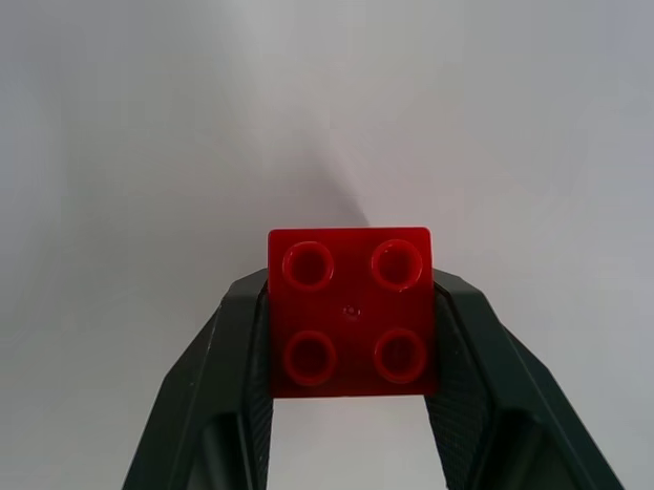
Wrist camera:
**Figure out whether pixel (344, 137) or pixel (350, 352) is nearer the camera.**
Pixel (350, 352).

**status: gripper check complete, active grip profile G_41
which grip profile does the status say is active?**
the active grip profile is G_41.

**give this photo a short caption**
red toy brick held between black gripper fingers

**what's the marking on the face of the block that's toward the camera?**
it has four round, hollow studs laid out in a two by two grid.

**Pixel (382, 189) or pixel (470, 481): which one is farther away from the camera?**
Pixel (382, 189).

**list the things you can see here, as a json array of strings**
["red toy block", "black gripper fingers", "plain pale surface"]

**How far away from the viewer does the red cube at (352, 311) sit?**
Roughly 7.7 cm.

